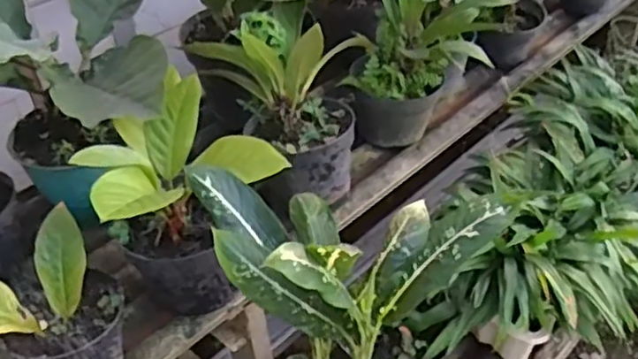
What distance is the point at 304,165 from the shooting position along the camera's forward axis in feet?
3.553

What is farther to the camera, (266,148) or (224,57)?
(224,57)

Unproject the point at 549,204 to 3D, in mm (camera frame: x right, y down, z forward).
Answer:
(412, 45, 1192)

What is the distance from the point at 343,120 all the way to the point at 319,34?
0.666 feet

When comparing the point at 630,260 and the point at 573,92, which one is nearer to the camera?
the point at 630,260

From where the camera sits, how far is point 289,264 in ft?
2.063

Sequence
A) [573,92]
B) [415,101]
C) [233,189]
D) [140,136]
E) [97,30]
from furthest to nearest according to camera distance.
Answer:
[573,92] → [415,101] → [97,30] → [140,136] → [233,189]

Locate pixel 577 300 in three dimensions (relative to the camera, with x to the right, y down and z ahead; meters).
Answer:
(0.426, 0.199, 1.097)

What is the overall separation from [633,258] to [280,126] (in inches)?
26.06

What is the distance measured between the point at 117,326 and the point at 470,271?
0.568 m

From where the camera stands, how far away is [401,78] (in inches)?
48.68

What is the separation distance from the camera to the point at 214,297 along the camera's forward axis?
96.4 centimetres

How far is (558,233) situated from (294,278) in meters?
0.677

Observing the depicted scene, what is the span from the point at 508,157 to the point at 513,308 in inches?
14.17

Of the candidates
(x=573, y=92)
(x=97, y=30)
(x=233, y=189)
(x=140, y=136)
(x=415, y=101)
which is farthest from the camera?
(x=573, y=92)

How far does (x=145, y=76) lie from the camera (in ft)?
3.072

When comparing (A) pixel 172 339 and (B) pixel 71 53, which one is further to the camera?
(B) pixel 71 53

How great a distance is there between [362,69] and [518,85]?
0.429 meters

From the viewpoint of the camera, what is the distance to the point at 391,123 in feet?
4.196

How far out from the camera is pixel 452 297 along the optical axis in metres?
1.127

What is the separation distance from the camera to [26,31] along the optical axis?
1.072 metres

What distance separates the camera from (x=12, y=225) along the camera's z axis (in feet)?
3.416

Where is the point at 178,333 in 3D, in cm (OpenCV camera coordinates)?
(-20.5, 22.5, 97.3)
